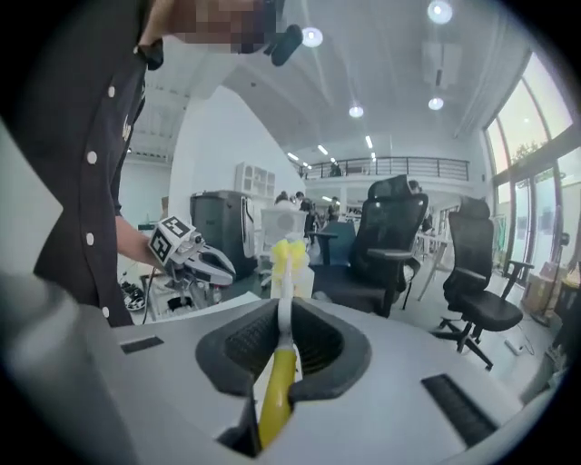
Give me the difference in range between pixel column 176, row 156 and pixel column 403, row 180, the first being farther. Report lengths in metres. ~0.52 m
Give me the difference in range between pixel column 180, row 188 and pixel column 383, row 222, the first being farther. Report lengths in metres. ~0.48 m
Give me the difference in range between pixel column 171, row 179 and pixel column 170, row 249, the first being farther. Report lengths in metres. ~1.00 m
